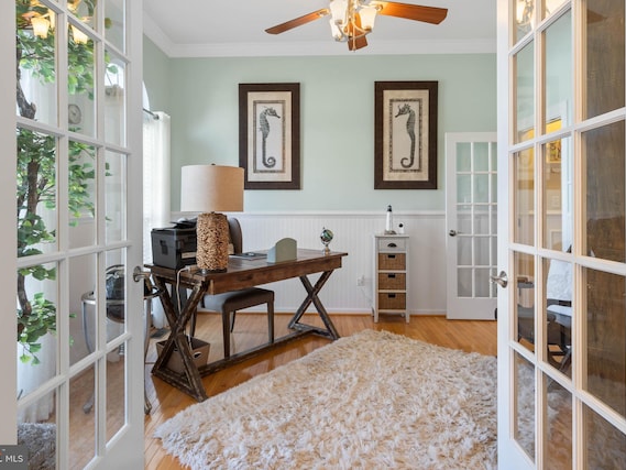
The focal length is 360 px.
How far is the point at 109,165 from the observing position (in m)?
1.21

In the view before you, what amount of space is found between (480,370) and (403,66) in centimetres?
306

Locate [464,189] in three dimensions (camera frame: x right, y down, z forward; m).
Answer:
(1.57, -0.47, 3.79)

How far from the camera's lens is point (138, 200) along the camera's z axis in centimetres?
137

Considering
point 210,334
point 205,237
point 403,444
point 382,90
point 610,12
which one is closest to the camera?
point 610,12

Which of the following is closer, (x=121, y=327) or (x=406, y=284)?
(x=121, y=327)

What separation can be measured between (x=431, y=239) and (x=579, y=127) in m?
3.08

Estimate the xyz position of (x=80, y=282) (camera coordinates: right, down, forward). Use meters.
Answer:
(-0.69, 0.14, 1.06)

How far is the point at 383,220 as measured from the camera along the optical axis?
3881mm

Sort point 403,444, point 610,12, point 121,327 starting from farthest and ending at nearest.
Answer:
point 403,444 > point 121,327 > point 610,12

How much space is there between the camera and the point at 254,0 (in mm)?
3035

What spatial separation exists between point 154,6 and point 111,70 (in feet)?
8.18

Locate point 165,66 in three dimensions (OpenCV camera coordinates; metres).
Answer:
(-1.55, -1.77, 3.77)

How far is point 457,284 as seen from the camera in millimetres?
3787

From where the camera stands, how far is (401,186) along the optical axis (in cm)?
388

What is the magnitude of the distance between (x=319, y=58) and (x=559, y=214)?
135 inches

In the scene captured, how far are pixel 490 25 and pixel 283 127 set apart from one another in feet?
7.30

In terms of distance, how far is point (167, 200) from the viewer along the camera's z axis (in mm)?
3676

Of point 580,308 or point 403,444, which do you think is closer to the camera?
point 580,308

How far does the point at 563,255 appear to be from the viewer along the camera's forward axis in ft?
3.23

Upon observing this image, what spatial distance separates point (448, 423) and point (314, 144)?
2.90m

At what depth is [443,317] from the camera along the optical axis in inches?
151

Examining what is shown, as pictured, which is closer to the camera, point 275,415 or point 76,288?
point 76,288
